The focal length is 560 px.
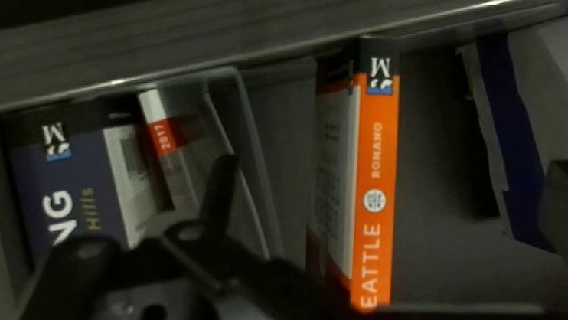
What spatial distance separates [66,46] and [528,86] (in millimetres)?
363

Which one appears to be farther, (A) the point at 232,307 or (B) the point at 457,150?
(B) the point at 457,150

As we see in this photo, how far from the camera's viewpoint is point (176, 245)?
0.11m

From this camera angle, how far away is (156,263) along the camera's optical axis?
114 millimetres

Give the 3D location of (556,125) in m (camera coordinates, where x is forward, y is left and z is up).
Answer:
(0.415, -0.203, 0.026)

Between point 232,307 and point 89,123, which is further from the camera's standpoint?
point 89,123

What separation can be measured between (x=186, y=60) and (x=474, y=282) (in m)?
0.47

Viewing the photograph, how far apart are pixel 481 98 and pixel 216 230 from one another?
437 millimetres

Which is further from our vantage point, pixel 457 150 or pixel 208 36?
pixel 457 150

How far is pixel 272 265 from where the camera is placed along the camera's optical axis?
0.324ft

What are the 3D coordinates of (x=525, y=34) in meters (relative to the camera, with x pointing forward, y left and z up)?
(0.419, -0.183, 0.095)

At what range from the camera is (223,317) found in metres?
0.10

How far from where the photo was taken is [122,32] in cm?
18.4

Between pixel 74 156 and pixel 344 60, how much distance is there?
10.8 centimetres

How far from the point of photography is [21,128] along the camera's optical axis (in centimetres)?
19.8

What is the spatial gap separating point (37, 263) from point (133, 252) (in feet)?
0.34

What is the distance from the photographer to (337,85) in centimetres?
23.7

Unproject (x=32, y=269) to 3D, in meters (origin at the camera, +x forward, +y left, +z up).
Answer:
(0.202, 0.089, -0.038)

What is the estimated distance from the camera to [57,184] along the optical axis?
0.20 metres

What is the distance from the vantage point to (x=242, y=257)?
0.11 m

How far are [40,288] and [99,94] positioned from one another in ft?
0.37

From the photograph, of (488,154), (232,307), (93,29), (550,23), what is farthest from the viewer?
(488,154)

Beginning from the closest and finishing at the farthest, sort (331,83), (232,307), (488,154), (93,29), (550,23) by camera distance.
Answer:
(232,307) < (93,29) < (331,83) < (550,23) < (488,154)
